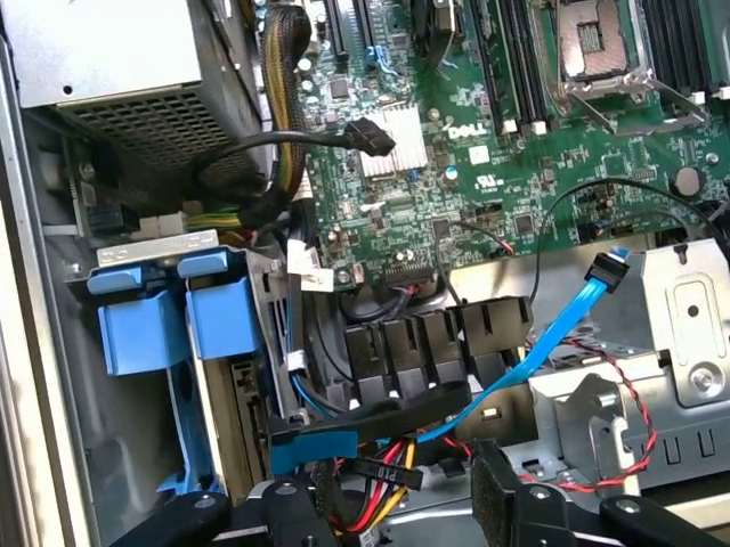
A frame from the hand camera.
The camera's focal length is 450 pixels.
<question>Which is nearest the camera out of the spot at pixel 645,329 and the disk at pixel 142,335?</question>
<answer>The disk at pixel 142,335.</answer>
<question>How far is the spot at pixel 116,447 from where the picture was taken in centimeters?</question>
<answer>17.8 centimeters.</answer>
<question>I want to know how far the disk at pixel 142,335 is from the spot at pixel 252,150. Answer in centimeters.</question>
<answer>12.8 centimeters.</answer>
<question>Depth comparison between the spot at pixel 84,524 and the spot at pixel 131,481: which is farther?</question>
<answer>The spot at pixel 131,481.</answer>
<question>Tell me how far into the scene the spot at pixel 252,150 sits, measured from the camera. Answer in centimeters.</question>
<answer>25.1 centimeters.</answer>
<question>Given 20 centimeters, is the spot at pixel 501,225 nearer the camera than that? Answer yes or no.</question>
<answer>No.</answer>
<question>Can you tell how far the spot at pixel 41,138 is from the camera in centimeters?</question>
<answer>16.3 centimeters.</answer>
